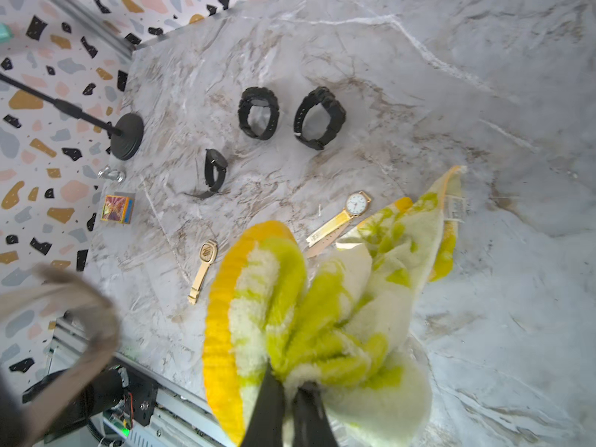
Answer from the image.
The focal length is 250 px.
* **depth reading for pixel (x=516, y=406) (mm):** 258
* **camera depth of pixel (x=72, y=199) (mm):** 644
* **pixel (x=32, y=357) z distance from camera (mm):** 597
* **pixel (x=251, y=81) distance to camera (mm):** 480
* **more distant: pixel (x=493, y=316) or pixel (x=259, y=159):** pixel (x=259, y=159)
* **pixel (x=469, y=392) depth (mm):** 274
